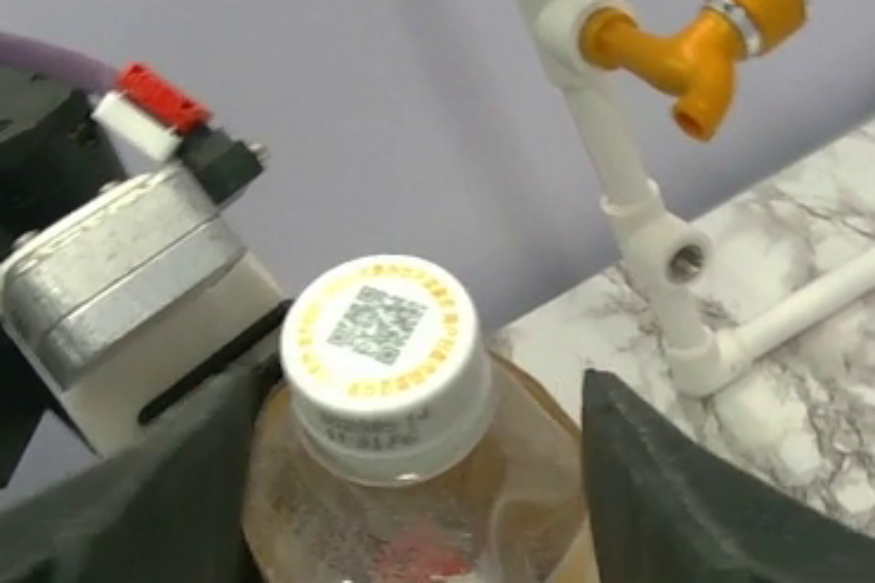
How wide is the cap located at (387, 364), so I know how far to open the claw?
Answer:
1.1 inches
